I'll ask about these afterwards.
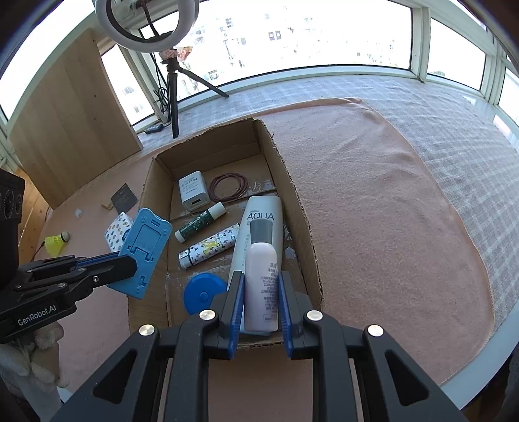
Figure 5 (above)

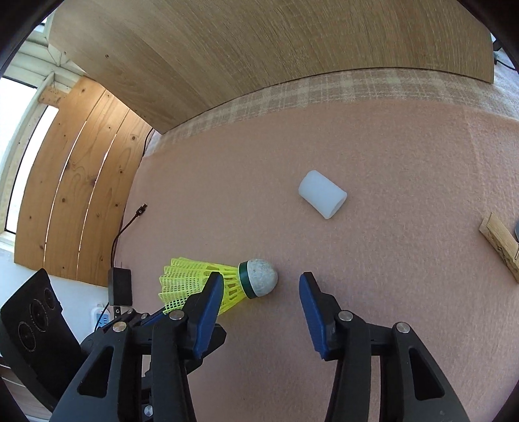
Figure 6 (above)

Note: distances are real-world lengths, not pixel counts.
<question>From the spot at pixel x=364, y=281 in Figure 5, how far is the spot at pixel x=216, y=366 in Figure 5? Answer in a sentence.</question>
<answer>The distance from the spot at pixel x=364, y=281 in Figure 5 to the spot at pixel x=216, y=366 in Figure 5 is 17.4 cm.</answer>
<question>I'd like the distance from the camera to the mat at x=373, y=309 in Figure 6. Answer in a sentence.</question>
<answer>The mat at x=373, y=309 in Figure 6 appears at a camera distance of 9.9 cm.</answer>
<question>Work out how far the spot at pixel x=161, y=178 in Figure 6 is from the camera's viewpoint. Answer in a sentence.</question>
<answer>The camera is separated from the spot at pixel x=161, y=178 in Figure 6 by 29.8 cm.</answer>
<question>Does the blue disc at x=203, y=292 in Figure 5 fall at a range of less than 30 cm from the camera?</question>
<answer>yes</answer>
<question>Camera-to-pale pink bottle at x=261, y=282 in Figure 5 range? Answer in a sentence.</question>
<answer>The distance between the lens and the pale pink bottle at x=261, y=282 in Figure 5 is 11.2 cm.</answer>
